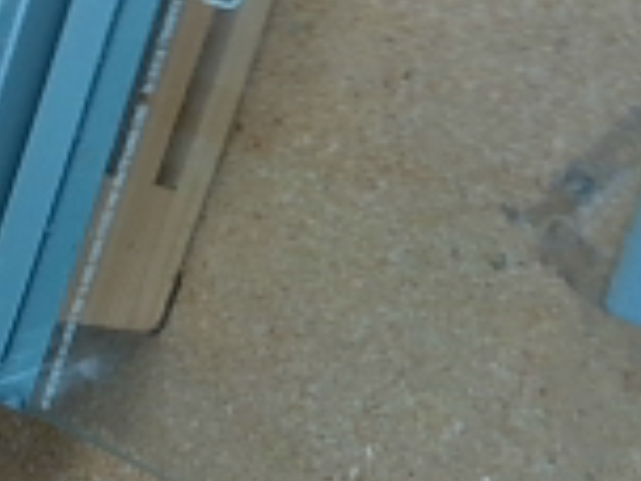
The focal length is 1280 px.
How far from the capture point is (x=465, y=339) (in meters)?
0.33

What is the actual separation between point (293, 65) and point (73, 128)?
7.9cm

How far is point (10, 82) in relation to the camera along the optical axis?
319 millimetres

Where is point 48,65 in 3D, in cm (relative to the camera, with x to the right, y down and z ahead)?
(-6.9, -4.5, 32.5)

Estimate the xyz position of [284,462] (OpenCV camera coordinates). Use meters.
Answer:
(-0.010, 0.061, 0.357)

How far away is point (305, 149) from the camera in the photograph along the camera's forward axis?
1.202 feet

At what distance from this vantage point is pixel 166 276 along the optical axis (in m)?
0.38

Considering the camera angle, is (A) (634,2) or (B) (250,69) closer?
(A) (634,2)

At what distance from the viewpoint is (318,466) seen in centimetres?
35.1

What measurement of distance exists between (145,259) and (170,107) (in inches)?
1.79

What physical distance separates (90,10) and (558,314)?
0.14m

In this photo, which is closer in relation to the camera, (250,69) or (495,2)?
(495,2)

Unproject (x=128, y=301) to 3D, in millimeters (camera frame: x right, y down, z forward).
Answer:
(-56, 18, 371)

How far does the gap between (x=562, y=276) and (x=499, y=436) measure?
0.04 meters

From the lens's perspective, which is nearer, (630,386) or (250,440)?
(630,386)

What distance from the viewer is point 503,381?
1.065 feet

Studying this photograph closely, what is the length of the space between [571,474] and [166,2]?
0.494ft

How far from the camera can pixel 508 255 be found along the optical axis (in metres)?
0.33

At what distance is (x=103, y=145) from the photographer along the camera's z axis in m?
0.32

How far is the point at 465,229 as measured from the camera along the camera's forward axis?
1.101ft

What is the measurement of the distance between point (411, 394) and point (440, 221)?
46mm
